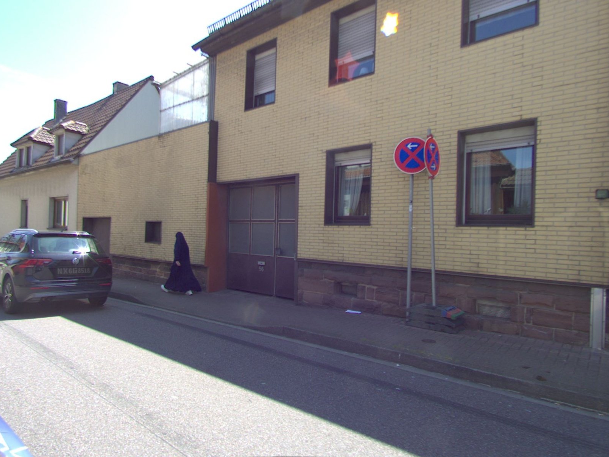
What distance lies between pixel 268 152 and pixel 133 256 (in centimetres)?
617

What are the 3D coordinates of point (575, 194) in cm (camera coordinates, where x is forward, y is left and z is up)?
(503, -348, 43)

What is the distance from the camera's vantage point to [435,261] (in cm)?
615

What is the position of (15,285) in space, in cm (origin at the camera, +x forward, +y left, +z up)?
(686, 540, -103)

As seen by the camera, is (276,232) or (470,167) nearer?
(470,167)

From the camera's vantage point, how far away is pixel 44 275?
632cm

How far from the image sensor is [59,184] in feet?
52.7

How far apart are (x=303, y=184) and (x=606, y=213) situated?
4.94 m

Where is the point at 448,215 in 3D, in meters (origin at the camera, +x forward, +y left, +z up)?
(6.06, -2.26, 0.19)

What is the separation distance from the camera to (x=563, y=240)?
16.8 ft

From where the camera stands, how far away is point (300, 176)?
799 centimetres

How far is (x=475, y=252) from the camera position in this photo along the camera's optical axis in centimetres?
578

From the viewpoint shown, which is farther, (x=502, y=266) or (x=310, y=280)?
(x=310, y=280)

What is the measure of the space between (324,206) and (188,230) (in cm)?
440

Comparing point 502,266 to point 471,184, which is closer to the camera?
point 502,266

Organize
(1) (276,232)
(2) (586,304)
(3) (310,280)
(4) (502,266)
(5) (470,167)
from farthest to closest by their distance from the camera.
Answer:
1. (1) (276,232)
2. (3) (310,280)
3. (5) (470,167)
4. (4) (502,266)
5. (2) (586,304)

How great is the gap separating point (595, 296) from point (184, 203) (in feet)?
29.2

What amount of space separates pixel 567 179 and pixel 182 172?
8.68 metres

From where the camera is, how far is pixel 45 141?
18.4 m

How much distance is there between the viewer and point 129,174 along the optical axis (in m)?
12.3

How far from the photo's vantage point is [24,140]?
61.1ft

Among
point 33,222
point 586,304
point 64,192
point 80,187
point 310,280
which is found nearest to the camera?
point 586,304

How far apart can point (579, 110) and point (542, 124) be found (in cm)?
42
